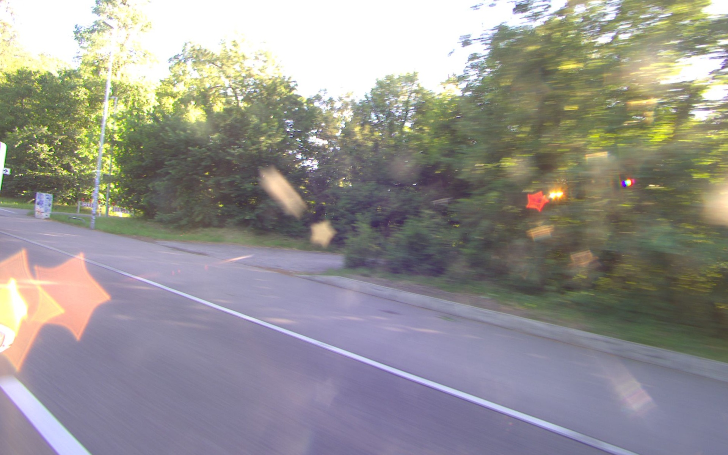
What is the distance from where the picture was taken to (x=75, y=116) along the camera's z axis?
115 ft

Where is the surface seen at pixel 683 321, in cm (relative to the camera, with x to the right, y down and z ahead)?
(666, 169, 785)

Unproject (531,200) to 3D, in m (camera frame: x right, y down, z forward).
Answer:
(5.58, -1.20, 12.63)

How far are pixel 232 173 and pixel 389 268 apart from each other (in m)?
14.3

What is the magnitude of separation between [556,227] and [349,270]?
635cm

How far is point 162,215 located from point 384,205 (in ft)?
45.6

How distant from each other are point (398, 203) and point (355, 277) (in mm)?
8890

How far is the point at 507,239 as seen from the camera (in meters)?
12.0

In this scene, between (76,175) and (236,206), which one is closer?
(236,206)

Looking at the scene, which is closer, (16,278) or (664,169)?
(16,278)

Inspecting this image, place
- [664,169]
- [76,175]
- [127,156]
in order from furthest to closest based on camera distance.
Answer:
[76,175] → [127,156] → [664,169]

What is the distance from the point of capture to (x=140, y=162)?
23554mm

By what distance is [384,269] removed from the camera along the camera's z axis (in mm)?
12279

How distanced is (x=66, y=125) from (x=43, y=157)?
14.1 feet

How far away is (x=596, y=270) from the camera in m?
10.3

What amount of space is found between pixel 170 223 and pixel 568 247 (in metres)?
23.9

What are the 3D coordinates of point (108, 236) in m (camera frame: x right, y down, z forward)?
(-11.68, -0.03, 16.99)

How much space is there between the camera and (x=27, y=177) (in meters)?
35.9

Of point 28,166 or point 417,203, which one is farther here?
point 28,166

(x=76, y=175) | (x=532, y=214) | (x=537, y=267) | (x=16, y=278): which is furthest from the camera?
(x=76, y=175)

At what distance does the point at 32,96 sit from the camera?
4245 cm

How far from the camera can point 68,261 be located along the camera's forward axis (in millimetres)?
8873

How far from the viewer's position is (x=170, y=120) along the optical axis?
25.8 m
